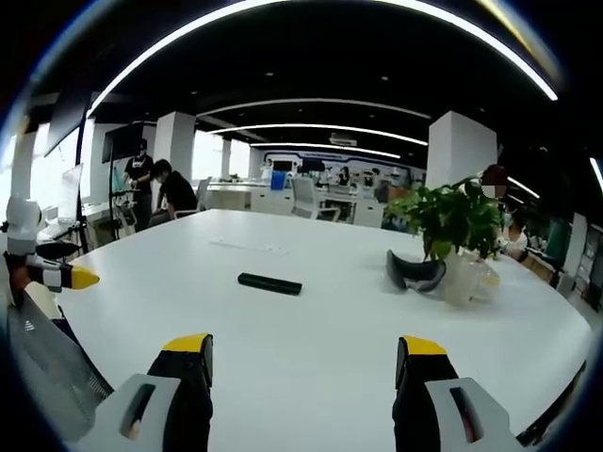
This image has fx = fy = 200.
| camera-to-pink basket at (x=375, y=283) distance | not found |
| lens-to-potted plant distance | 40.1 centimeters |
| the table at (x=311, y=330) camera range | 32.0 centimeters |
